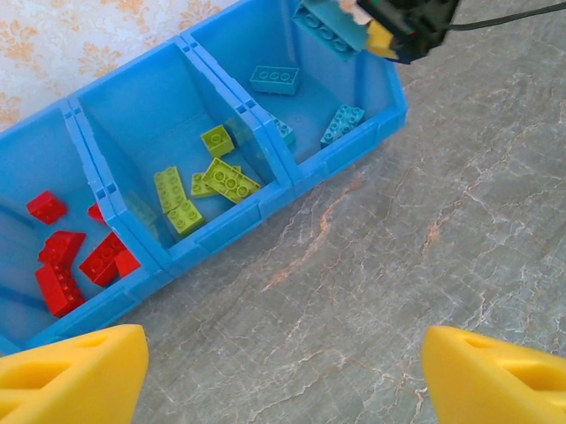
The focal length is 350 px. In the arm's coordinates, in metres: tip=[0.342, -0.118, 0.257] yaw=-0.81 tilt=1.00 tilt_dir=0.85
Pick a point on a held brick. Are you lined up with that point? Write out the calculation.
Held brick: at (327, 26)
Spot straight below the gripper: (328, 397)
Gap right in the picture ~ 0.027 m
Gap up in the picture ~ 0.265 m
Picture right, in the arm's axes = (cos(yaw), sin(yaw)) = (cos(-0.81), sin(-0.81)) = (0.689, -0.724)
Picture up, in the arm's axes = (-sin(yaw), cos(yaw)) = (0.724, 0.689)
Move = gap right * picture right + gap up * picture up = 0.027 * (0.689, -0.724) + 0.265 * (0.724, 0.689) = (0.210, 0.163) m
New position = tip + move = (0.342, -0.118) + (0.210, 0.163) = (0.552, 0.045) m
Length of the move = sqrt(0.210**2 + 0.163**2) = 0.266 m
Lined up (within 0.02 m)? 0.266 >= 0.02, so no
